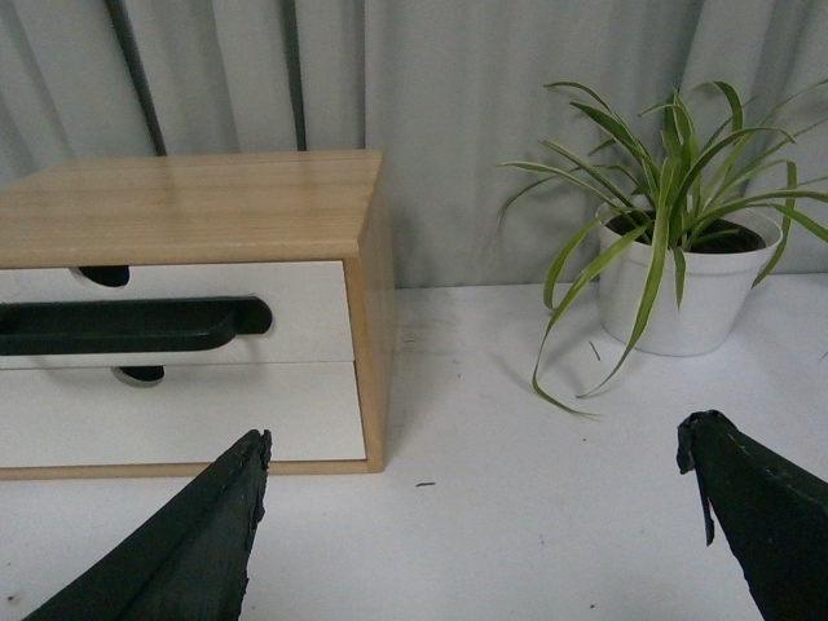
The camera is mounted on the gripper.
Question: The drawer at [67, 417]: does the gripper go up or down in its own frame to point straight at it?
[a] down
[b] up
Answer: [a]

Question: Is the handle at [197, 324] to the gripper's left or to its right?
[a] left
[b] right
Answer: [a]

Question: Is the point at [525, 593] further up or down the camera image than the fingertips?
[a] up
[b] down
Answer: [b]

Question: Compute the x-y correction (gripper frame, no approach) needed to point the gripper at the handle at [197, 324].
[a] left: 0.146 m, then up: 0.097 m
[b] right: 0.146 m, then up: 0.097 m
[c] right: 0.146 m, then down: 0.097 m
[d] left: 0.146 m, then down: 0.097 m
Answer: [d]

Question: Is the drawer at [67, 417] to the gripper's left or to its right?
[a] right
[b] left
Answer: [b]

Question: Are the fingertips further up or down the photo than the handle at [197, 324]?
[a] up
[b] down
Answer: [b]

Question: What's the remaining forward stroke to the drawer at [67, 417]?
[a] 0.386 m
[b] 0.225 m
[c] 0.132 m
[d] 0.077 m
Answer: [b]

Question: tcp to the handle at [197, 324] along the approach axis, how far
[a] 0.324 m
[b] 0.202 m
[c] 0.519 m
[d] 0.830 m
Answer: [b]

